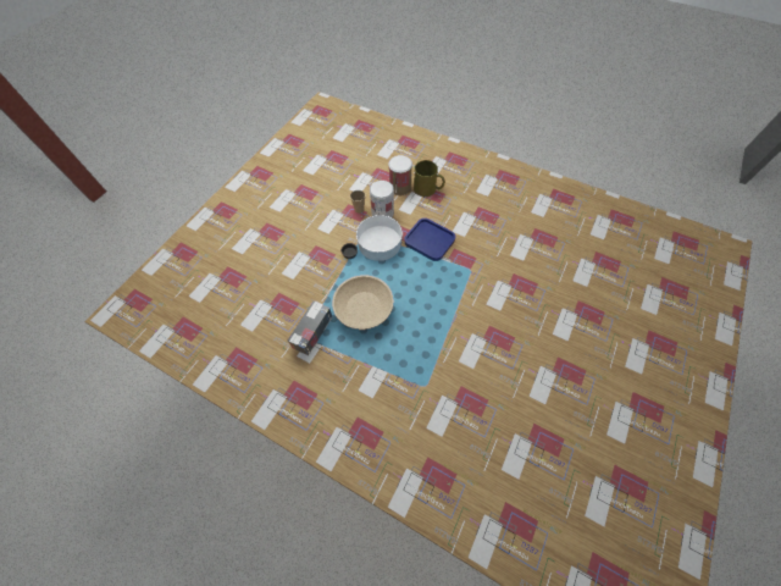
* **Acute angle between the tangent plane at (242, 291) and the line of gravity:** 90 degrees
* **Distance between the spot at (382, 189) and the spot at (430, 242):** 0.21 metres
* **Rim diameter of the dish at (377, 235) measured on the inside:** 0.13 metres
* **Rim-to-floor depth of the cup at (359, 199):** 0.06 metres
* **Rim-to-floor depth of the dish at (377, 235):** 0.05 metres
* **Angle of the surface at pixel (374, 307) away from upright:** 88 degrees
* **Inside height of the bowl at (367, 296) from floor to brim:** 0.03 metres
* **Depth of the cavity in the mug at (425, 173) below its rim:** 0.09 metres
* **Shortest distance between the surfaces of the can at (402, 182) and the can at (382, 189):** 0.05 metres
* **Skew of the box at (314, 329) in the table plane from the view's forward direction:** 27 degrees
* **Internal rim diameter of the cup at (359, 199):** 0.05 metres
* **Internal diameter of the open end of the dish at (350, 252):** 0.05 metres
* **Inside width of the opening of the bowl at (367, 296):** 0.16 metres
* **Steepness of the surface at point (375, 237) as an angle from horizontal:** 0 degrees
